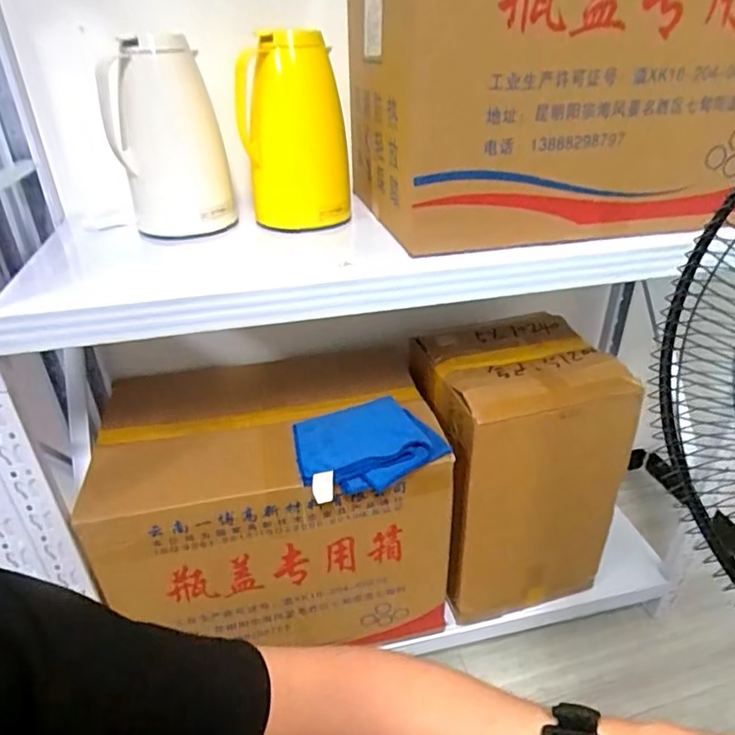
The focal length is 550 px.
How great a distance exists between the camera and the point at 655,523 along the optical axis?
1506 millimetres

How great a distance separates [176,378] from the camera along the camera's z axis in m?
1.191

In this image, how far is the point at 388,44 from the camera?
2.261 ft

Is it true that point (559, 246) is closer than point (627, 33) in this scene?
No

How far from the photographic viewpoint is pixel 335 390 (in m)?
1.224

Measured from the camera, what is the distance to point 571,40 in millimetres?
626

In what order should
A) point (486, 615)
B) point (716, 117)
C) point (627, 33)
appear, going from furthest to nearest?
point (486, 615) → point (716, 117) → point (627, 33)

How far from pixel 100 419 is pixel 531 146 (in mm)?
978

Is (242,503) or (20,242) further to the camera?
(20,242)

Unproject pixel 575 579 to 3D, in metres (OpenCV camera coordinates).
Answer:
(0.424, 0.432, 1.121)

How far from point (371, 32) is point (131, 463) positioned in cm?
75.9

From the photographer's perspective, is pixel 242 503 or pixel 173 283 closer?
pixel 242 503

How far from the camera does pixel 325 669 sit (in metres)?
0.339

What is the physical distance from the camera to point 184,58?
81.5 centimetres

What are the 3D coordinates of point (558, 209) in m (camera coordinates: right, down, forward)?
(0.256, -0.212, 0.739)

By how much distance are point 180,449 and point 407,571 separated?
46.3 cm

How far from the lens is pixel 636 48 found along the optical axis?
639 mm

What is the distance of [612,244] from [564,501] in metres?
0.482

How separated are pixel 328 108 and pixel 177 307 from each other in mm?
494

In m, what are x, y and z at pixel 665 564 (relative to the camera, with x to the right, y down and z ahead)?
(0.670, 0.443, 1.240)

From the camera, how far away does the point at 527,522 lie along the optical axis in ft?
3.405

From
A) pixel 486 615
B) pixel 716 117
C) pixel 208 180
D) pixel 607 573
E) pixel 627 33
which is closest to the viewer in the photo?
pixel 627 33

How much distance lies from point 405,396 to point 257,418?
279 millimetres
